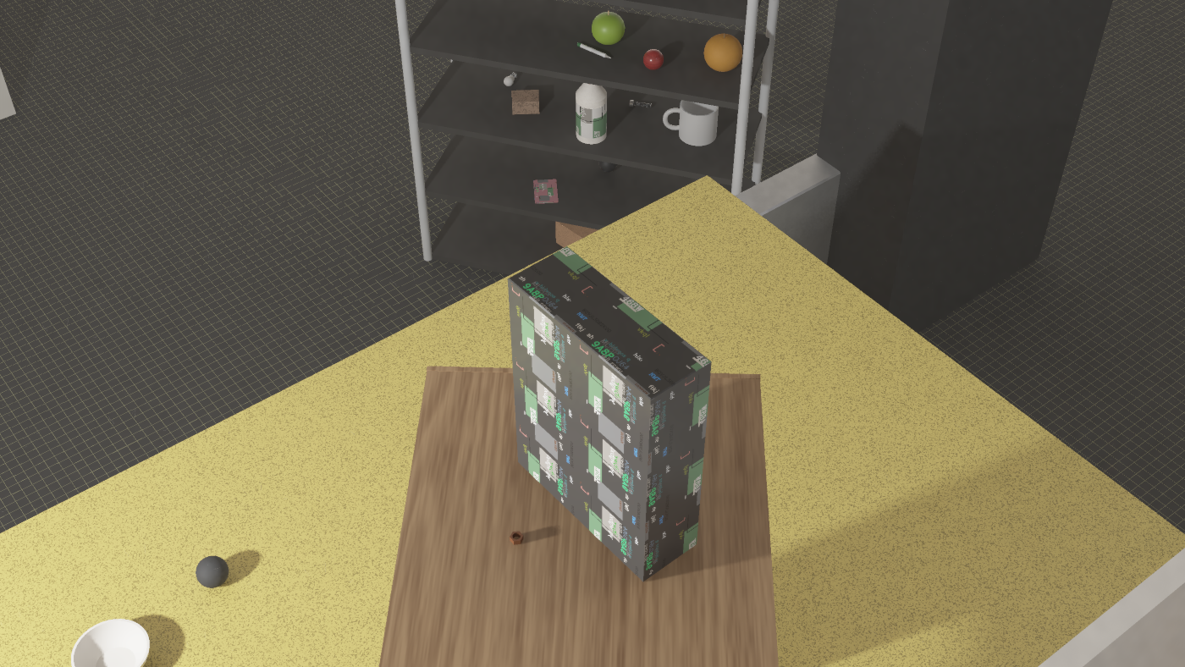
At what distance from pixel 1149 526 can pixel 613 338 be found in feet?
3.666

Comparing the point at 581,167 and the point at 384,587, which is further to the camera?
the point at 581,167

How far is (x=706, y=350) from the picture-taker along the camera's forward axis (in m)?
2.092

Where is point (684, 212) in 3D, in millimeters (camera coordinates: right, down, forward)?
(147, -193, 2312)

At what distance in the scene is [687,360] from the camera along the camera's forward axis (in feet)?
3.336

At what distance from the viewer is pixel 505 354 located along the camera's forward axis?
208.7cm

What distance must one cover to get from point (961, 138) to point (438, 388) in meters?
1.919

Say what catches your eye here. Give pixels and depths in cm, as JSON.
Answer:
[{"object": "ball", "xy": [212, 571], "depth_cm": 177.2}]

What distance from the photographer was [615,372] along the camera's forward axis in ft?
3.321

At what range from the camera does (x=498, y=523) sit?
3.877 feet

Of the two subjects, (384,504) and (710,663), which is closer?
(710,663)

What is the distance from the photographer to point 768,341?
6.906ft

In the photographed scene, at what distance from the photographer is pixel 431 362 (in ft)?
6.808

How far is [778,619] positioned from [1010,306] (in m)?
1.834

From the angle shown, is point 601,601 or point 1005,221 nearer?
point 601,601

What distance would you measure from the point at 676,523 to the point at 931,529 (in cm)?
83.5

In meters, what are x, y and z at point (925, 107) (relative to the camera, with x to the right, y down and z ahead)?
(0.642, -0.437, 2.785)

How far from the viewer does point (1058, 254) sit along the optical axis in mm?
3517
